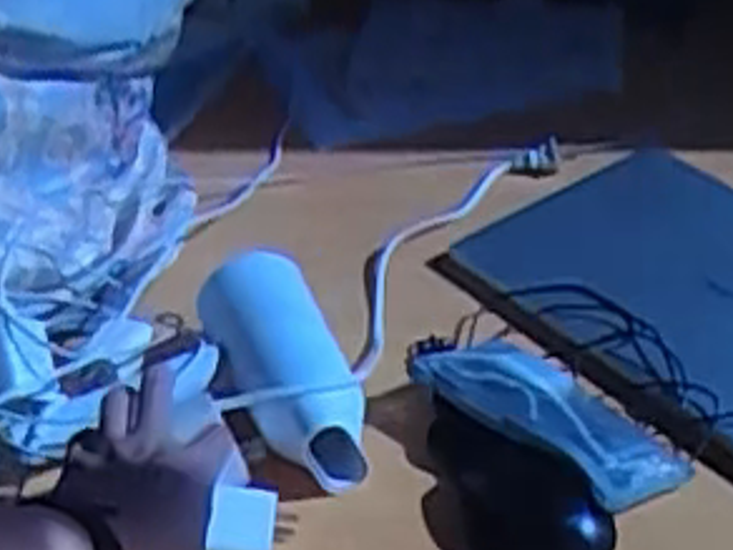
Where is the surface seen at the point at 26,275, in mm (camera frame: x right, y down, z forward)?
(-253, 0, 1067)

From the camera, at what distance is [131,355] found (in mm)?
1020

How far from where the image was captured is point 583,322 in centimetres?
102.5

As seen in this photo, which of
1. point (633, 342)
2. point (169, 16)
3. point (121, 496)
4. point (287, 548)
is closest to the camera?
point (121, 496)

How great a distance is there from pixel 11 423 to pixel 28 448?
26mm

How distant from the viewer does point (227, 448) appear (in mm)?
882

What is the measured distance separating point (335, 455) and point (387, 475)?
59 mm

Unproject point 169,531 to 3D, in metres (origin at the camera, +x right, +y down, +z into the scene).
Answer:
(-0.110, 0.144, 0.796)

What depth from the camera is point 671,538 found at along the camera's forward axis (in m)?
0.862

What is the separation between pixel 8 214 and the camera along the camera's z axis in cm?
104.8

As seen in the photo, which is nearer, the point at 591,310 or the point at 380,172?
the point at 591,310

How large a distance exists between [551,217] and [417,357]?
0.191m

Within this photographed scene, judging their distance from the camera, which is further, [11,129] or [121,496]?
[11,129]

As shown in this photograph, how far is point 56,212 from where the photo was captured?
110.6 centimetres

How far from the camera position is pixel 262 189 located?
1.285m

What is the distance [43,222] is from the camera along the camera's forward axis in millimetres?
1094

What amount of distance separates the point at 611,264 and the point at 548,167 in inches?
7.53

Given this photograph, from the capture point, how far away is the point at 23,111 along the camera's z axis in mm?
1064

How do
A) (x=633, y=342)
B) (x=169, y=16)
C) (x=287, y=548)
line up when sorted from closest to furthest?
1. (x=287, y=548)
2. (x=633, y=342)
3. (x=169, y=16)

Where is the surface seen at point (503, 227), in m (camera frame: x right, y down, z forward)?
(0.110, -0.038, 1.120)

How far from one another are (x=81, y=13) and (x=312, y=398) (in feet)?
1.451

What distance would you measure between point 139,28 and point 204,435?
16.88 inches

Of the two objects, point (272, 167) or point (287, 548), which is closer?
point (287, 548)
